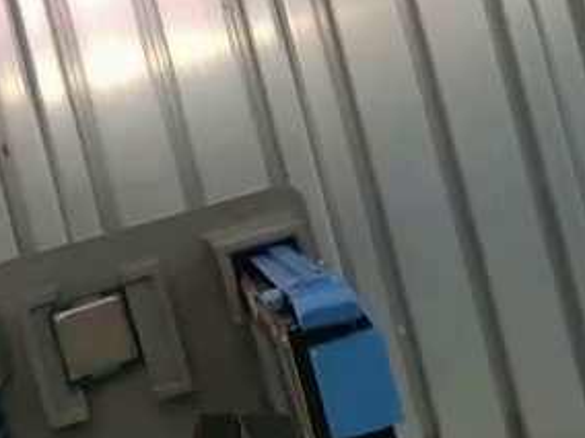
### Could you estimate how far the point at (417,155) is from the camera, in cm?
around 39.4 cm

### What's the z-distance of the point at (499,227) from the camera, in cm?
around 40.3 cm

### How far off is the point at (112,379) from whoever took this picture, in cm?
around 36.6 cm

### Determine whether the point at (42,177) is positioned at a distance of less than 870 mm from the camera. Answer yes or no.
yes

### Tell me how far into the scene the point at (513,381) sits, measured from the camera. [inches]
around 16.1 in

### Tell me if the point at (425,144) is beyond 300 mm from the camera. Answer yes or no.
yes

